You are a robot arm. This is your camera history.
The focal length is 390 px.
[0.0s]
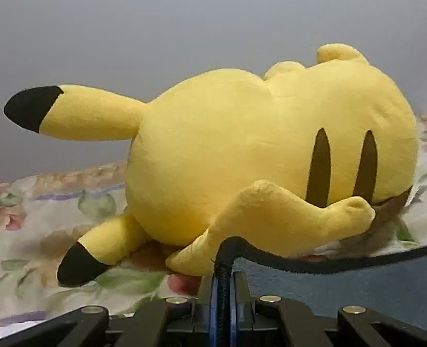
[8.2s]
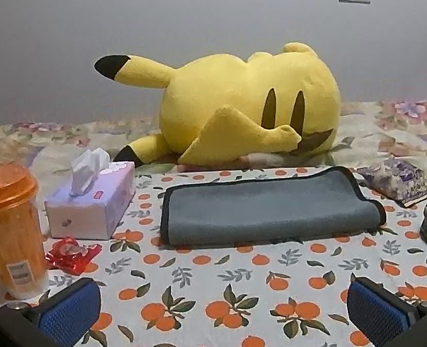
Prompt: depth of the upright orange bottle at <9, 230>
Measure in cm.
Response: 34.9 centimeters

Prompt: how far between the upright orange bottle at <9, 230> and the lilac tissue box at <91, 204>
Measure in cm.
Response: 14.5 centimeters

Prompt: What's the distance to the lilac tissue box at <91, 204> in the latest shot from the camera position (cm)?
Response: 48.4 centimeters

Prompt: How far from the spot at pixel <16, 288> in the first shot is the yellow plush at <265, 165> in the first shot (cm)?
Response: 35.3 centimeters

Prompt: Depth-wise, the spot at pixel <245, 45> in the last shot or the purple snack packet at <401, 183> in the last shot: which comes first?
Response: the purple snack packet at <401, 183> in the last shot

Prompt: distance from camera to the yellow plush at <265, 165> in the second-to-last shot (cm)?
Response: 41.5 centimeters

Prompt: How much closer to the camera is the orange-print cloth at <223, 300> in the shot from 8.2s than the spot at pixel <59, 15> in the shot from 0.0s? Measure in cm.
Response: 90.6 centimeters

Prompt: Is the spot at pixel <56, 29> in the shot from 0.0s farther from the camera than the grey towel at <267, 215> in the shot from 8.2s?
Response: yes

